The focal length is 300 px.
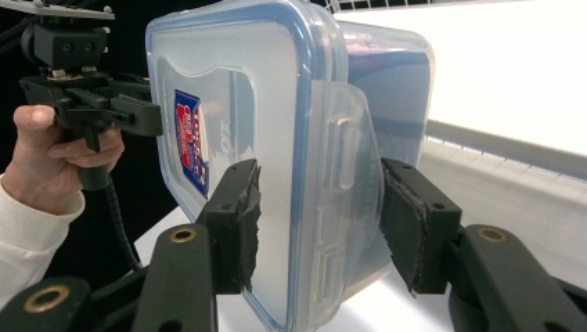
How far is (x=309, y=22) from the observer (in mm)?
76

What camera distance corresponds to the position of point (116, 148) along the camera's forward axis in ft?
0.968

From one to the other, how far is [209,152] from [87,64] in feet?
0.623

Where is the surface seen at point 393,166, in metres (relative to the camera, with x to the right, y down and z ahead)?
(0.031, 0.000, 0.093)

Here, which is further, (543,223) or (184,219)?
(184,219)

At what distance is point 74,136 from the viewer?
264mm

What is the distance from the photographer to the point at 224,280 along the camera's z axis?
7.1cm

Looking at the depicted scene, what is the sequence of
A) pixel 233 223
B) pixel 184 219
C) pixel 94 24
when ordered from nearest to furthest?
pixel 233 223 → pixel 94 24 → pixel 184 219

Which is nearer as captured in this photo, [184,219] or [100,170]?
[100,170]

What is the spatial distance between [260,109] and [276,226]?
38mm

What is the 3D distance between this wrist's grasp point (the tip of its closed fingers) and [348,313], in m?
0.264

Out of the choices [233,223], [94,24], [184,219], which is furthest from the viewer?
[184,219]

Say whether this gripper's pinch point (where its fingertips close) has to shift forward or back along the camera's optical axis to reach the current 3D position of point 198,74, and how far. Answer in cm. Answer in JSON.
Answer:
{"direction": "forward", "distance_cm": 5.2}

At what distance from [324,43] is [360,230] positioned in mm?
58

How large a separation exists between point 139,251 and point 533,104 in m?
0.644

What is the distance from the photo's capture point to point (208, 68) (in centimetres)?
14.8

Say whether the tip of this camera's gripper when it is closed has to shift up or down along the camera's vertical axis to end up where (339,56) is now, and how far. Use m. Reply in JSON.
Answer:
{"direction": "up", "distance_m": 0.035}

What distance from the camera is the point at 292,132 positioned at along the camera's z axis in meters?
0.084

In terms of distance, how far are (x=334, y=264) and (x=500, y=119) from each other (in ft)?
1.426

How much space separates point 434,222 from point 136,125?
0.693 feet

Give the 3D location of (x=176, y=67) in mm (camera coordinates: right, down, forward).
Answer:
(-75, -63, 192)

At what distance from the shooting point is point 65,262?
43.97 inches

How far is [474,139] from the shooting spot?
402mm

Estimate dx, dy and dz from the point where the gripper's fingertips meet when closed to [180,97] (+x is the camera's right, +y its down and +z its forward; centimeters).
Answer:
(-8.3, -5.2, 8.6)

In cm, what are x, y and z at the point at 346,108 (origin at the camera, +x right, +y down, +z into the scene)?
(1.5, -1.6, 8.2)

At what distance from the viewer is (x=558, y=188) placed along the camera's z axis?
31.4 cm

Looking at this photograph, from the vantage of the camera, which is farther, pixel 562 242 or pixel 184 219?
pixel 184 219
